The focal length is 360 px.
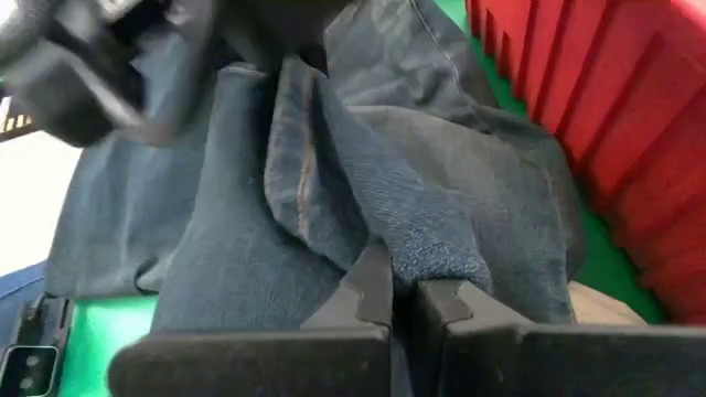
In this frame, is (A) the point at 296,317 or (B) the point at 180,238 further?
(B) the point at 180,238

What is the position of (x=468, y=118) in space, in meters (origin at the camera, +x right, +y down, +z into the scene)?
(0.098, -0.069, 0.302)

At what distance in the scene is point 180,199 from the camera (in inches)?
14.16

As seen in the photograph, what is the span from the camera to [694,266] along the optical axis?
0.20 meters

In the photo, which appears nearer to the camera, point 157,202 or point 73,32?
point 73,32

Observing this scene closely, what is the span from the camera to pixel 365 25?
0.36 meters

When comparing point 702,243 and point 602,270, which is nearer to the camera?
point 702,243

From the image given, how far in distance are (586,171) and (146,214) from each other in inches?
15.71

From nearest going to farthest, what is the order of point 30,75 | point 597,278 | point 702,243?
point 30,75, point 702,243, point 597,278

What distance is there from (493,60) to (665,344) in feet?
1.32

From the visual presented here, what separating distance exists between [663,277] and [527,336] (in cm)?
27.5

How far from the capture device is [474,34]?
0.40m

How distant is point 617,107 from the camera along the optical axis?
0.21 meters

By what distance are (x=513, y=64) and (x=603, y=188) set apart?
0.474ft

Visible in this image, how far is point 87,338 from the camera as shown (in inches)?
14.11

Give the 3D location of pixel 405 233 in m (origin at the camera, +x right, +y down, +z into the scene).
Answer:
(0.014, 0.009, 0.093)

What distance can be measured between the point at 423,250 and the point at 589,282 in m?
0.26

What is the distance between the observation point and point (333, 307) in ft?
0.21

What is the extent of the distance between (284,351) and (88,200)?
1.414ft

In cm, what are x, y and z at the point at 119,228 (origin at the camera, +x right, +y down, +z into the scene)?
(-23.5, 2.9, 35.7)

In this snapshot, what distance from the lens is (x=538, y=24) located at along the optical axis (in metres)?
0.28

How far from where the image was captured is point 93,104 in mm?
138

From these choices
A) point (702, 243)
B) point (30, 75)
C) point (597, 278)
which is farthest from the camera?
point (597, 278)
